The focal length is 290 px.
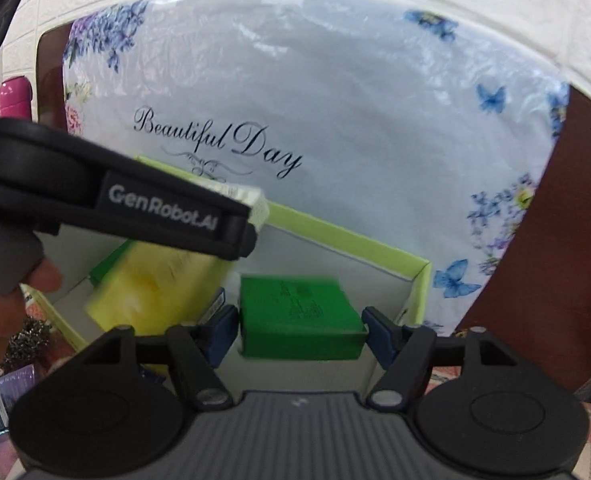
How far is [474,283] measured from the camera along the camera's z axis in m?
0.187

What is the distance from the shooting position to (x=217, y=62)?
180mm

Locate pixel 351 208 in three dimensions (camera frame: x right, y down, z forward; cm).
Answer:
(3.8, -2.1, 19.9)

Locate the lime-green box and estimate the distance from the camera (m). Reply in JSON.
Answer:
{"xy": [346, 239], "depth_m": 0.206}

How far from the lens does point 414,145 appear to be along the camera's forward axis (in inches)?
6.35

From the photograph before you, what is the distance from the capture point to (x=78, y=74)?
232 mm

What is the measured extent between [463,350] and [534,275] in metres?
0.151

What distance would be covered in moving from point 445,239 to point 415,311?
5.6 cm

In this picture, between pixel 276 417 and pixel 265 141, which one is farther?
pixel 265 141

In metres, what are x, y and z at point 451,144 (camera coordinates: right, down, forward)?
(0.092, -0.056, 0.152)

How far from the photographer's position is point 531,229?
151 millimetres

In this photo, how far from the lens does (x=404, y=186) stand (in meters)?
0.177

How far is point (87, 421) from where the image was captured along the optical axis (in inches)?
1.57

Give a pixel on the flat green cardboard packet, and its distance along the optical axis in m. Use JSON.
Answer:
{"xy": [298, 317], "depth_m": 0.121}

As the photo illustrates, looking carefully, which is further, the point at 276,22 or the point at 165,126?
the point at 165,126

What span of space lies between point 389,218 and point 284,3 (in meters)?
0.159

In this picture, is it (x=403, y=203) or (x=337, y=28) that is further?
(x=403, y=203)

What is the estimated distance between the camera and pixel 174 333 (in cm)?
8.6

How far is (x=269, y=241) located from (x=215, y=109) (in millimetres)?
110
